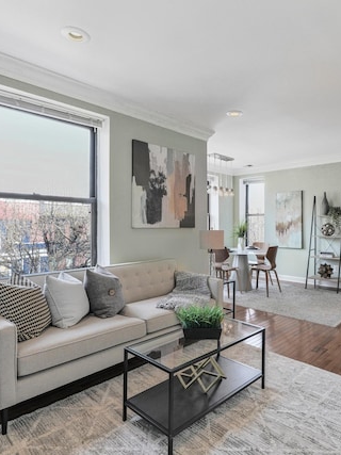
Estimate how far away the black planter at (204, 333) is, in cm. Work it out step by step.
Edge pixels: (183, 334), (221, 333)
Real size: about 26.7 cm
Apparent size = sqrt((221 - 183)^2 + (334 - 333)^2) = 38 px
Focal length: about 310 px
Distance = focal length * real size / apparent size = 310 * 26.7 / 38 = 217.8 cm
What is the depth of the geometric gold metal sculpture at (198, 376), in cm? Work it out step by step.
Edge pixels: (183, 387), (221, 367)
Real size: about 30.4 cm
Apparent size = sqrt((221 - 183)^2 + (387 - 367)^2) = 43 px
Distance = focal length * real size / apparent size = 310 * 30.4 / 43 = 219.2 cm
